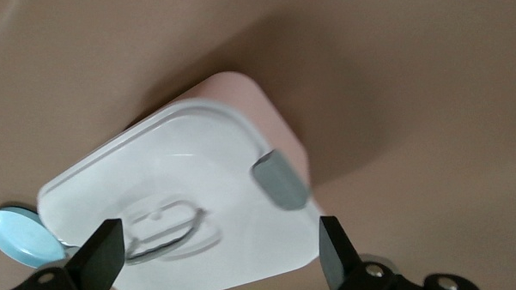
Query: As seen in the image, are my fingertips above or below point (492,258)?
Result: above
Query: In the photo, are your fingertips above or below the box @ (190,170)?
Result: below
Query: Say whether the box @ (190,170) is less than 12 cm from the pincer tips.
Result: no
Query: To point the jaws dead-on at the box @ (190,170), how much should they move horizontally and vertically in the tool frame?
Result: left by 4.1 cm / down by 2.8 cm
